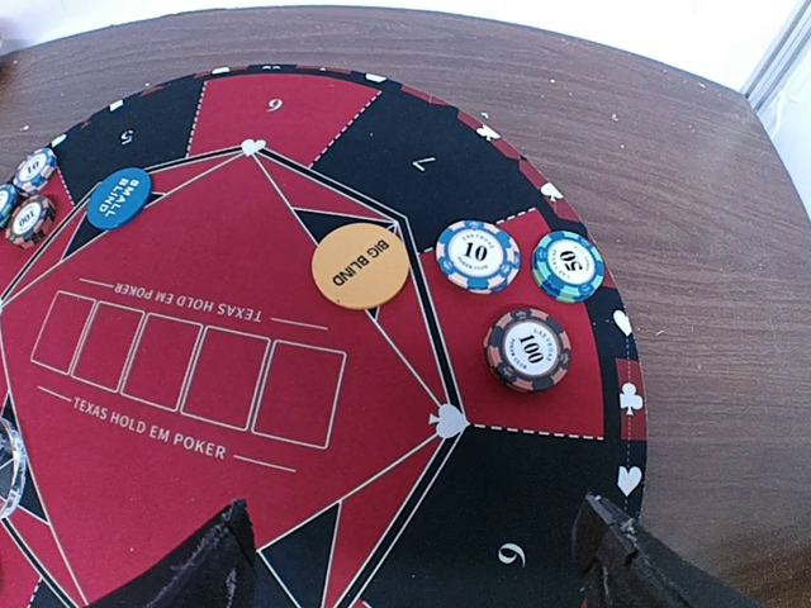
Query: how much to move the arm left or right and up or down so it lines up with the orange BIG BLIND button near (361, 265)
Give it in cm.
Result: Left 2.7 centimeters and up 1.8 centimeters
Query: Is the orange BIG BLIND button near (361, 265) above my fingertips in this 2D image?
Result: Yes
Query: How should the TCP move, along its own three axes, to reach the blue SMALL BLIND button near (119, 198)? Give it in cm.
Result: Left 18.7 centimeters, up 5.7 centimeters and forward 16.8 centimeters
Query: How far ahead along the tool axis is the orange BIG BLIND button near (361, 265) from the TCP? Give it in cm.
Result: Approximately 13.9 centimeters
